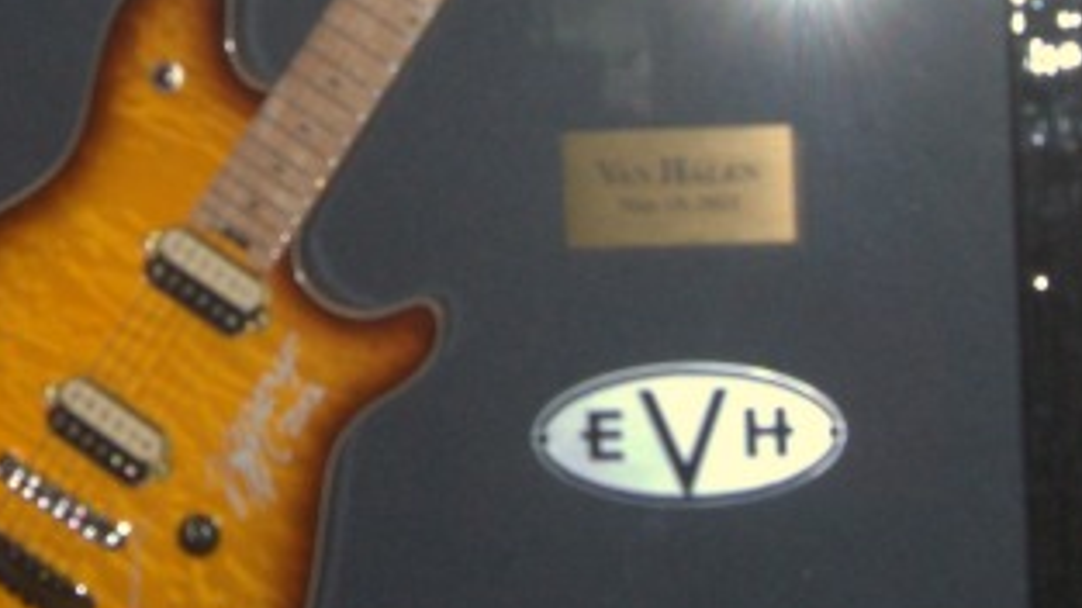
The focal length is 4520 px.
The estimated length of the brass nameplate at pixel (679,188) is 13 cm.
